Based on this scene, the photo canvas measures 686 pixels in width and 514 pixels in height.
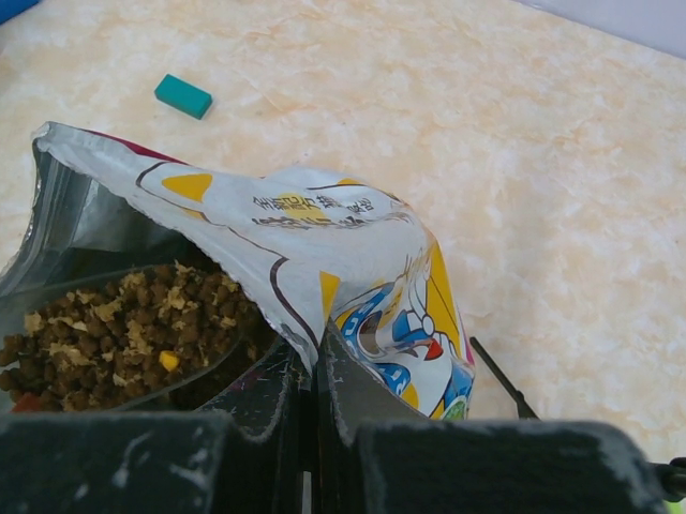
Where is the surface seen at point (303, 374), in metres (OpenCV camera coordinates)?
(-0.008, 0.025, 0.097)

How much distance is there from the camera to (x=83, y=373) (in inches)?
7.29

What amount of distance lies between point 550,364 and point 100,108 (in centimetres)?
49.5

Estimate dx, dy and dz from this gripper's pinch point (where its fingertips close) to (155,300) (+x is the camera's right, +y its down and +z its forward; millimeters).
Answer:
(-69, -3, 42)

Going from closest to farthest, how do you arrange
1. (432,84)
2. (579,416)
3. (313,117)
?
(579,416) → (313,117) → (432,84)

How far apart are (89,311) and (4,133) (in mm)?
341

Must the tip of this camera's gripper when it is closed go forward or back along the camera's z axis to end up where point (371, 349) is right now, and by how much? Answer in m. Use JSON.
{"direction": "forward", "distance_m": 0.034}

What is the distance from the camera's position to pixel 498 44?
546mm

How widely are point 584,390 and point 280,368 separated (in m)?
0.42

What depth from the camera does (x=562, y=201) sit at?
19.34 inches

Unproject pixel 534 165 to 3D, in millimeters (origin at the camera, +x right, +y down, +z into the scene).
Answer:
(203, -98, 501)

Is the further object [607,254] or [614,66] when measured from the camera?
[614,66]

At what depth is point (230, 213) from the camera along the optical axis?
0.13m

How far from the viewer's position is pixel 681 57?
58.5 cm

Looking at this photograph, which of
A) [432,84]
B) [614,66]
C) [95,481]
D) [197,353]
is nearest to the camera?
[95,481]

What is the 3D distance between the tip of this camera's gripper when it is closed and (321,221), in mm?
34

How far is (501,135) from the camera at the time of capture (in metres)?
0.51

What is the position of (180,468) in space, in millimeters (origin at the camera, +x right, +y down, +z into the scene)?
(-11, 14, 30)

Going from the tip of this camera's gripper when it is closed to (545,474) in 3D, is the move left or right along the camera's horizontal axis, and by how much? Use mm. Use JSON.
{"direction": "right", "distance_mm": 23}

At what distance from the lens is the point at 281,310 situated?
112 millimetres

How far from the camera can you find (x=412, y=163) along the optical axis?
47.8 centimetres

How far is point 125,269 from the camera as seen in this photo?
19.7cm

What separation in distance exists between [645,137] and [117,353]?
58.6cm

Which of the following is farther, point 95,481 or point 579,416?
point 579,416

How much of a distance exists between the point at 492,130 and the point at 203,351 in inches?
16.83

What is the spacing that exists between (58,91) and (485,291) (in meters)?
0.46

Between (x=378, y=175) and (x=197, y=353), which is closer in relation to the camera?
(x=197, y=353)
